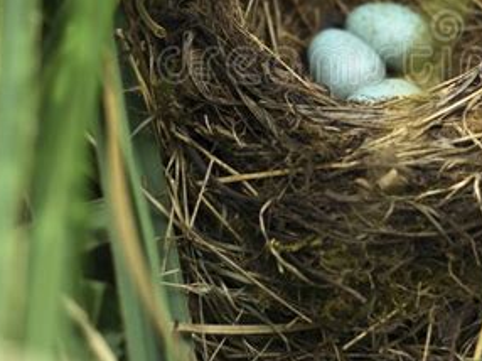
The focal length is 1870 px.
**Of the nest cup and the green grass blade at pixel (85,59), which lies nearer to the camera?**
the green grass blade

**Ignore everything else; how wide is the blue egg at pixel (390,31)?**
1.8 centimetres

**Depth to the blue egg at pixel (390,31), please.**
62.5 centimetres

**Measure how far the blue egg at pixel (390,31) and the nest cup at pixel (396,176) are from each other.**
11.5 centimetres

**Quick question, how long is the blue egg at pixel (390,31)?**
2.9 centimetres

